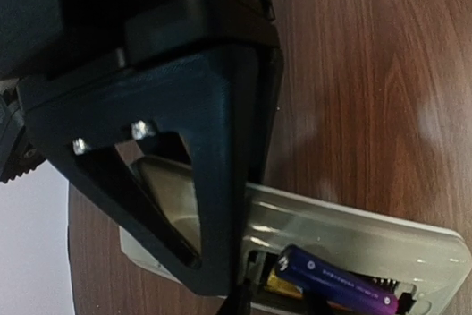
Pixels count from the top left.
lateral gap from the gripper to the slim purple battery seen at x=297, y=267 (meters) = right by 0.006
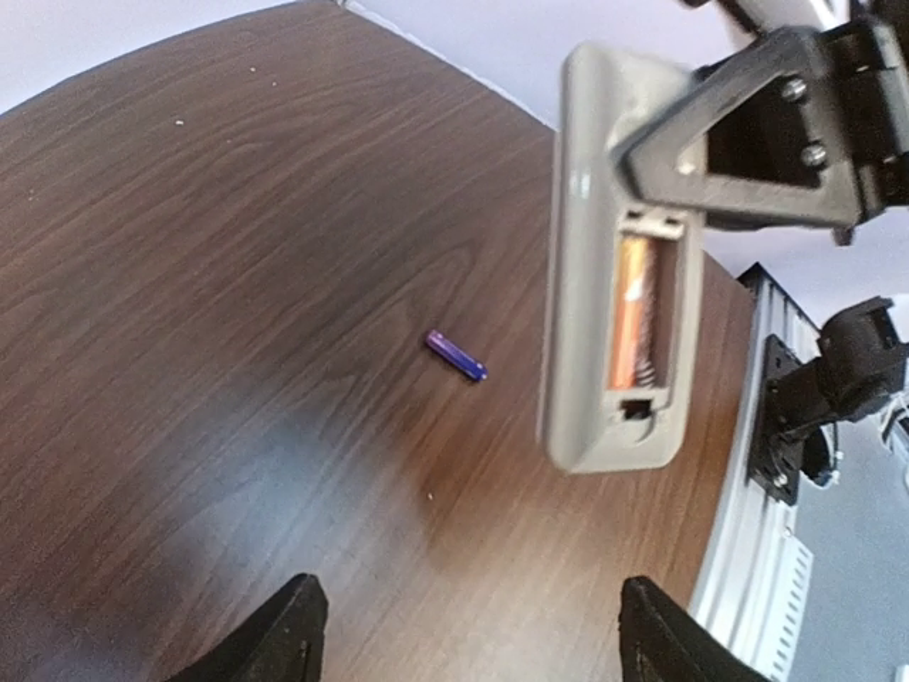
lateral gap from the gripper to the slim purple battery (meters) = right by 0.002
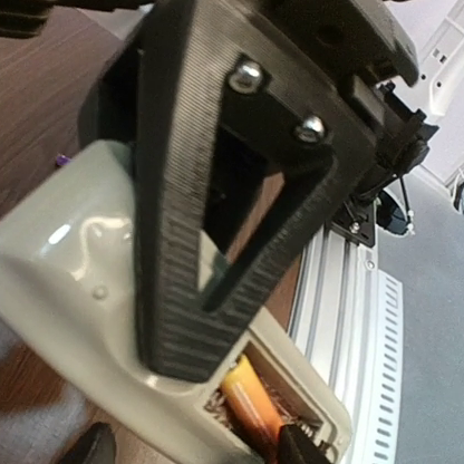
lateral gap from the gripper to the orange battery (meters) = right by 0.014
